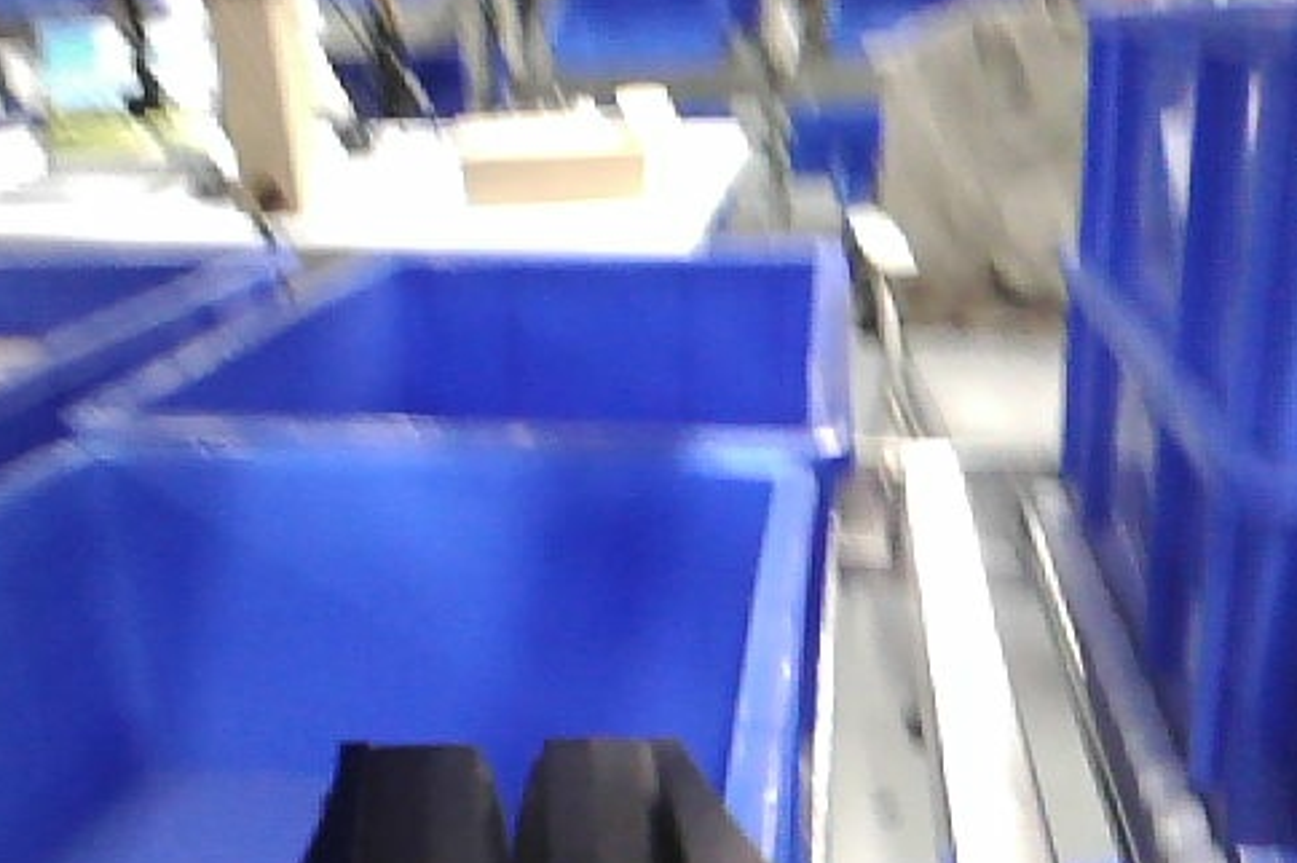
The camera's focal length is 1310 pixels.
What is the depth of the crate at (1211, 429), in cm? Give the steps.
Physical size ~ 32.7 cm
Endpoints: (1211, 12), (1211, 797)
Size in pixels = 797 - 12 = 785 px
Distance = focal length * physical size / size in pixels = 1310 * 32.7 / 785 = 54.6 cm
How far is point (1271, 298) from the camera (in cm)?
49.1
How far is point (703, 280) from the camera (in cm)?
89.5
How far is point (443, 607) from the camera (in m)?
0.56
